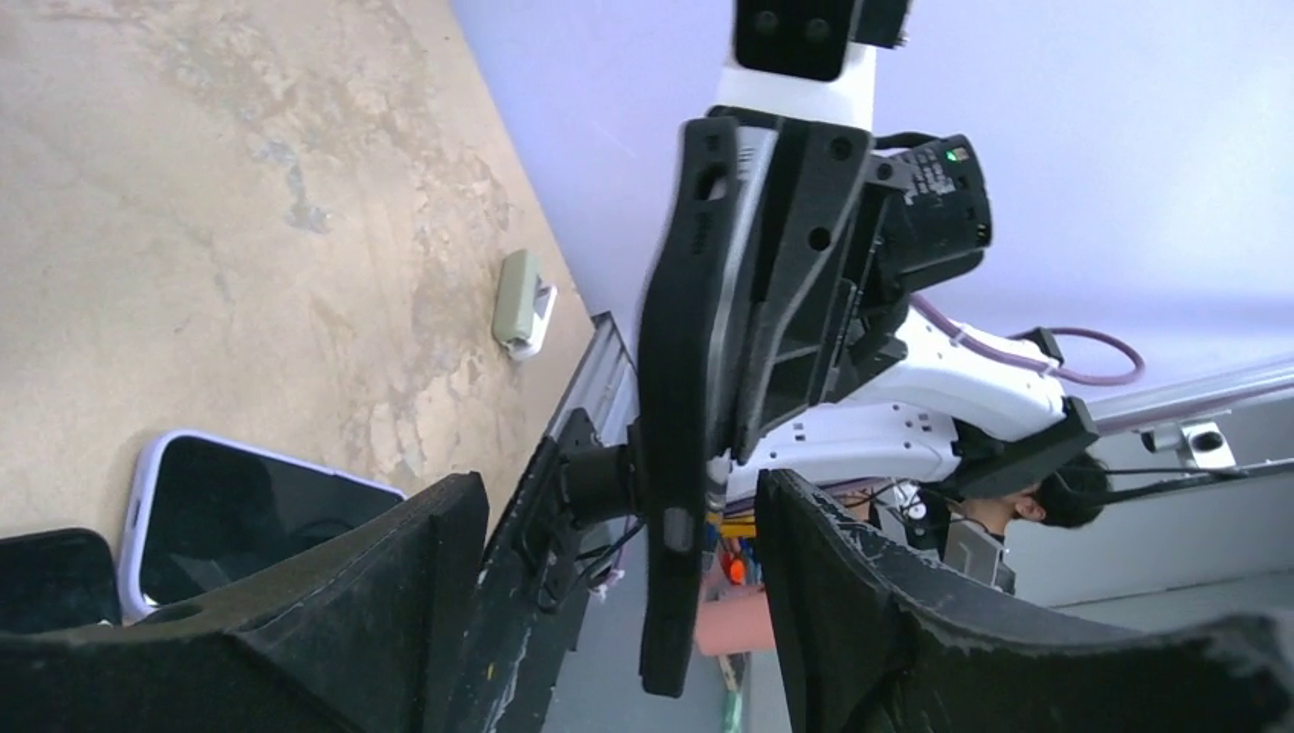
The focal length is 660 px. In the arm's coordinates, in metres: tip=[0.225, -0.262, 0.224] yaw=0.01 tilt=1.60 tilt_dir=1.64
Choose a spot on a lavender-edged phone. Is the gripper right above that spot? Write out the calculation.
Lavender-edged phone: at (229, 512)
Going straight down, the gripper lands at: (13, 648)
Gap right in the picture ≈ 0.034 m
Gap up in the picture ≈ 0.069 m
Picture right, in the arm's axes = (cos(yaw), sin(yaw)) = (cos(0.01), sin(0.01)) = (1.000, 0.010)
Picture up, in the arm's axes = (-sin(yaw), cos(yaw)) = (-0.010, 1.000)
Move = gap right × picture right + gap up × picture up = 0.034 × (1.000, 0.010) + 0.069 × (-0.010, 1.000) = (0.033, 0.069) m
New position = tip + move = (0.225, -0.262) + (0.033, 0.069) = (0.258, -0.193) m
Length of the move = √(0.033² + 0.069²) = 0.076 m
Lined up (within 0.02 m)? 0.076 ≥ 0.02, so no
